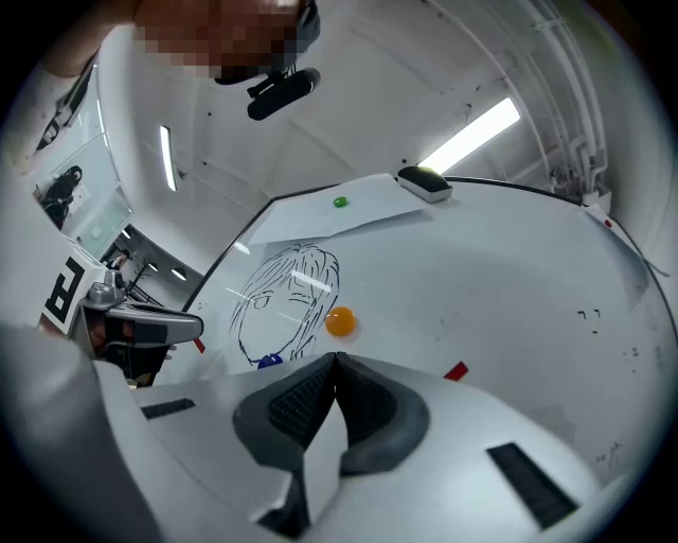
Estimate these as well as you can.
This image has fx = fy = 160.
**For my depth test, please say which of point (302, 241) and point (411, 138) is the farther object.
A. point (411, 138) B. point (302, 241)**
A.

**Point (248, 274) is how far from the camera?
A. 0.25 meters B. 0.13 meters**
A.

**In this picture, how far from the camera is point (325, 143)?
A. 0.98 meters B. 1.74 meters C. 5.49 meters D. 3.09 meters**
B.

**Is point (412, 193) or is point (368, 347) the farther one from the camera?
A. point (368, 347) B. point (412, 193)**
B.

